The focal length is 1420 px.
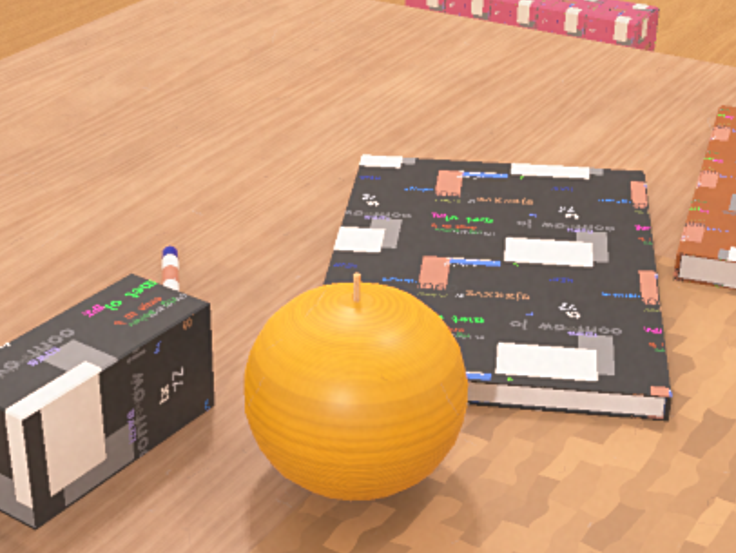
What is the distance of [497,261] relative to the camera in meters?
0.668

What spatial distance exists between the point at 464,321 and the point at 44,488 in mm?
204

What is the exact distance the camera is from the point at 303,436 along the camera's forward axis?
487mm

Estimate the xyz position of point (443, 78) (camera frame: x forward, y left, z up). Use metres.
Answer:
(0.916, -0.048, 0.126)

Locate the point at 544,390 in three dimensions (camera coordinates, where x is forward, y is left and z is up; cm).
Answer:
(57.8, -7.1, -4.6)

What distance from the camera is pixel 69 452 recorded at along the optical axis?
508mm

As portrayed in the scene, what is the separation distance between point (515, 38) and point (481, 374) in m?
0.455

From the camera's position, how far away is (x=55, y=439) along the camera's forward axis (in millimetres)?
500

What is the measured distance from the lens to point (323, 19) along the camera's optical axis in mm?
1020

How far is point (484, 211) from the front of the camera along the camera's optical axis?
0.716 metres

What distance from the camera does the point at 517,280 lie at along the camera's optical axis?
653 mm

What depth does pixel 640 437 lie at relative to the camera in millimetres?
565
